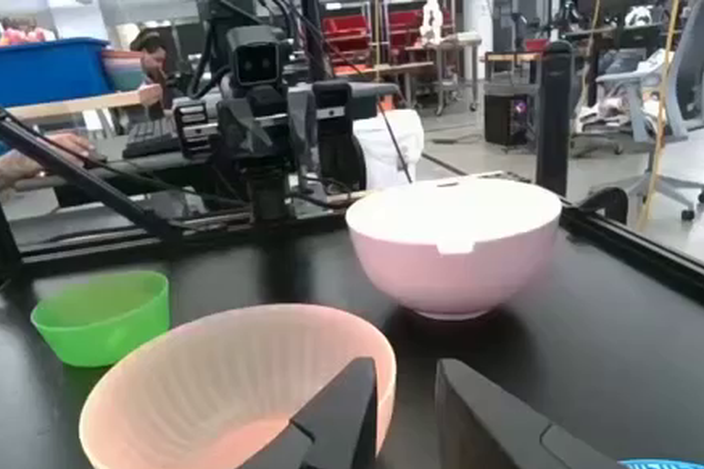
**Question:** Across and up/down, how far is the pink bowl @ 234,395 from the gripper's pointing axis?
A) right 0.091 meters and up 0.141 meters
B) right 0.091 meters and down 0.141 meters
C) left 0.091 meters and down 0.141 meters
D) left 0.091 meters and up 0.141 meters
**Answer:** C

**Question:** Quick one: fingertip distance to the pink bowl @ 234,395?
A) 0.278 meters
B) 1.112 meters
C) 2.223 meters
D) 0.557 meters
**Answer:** A

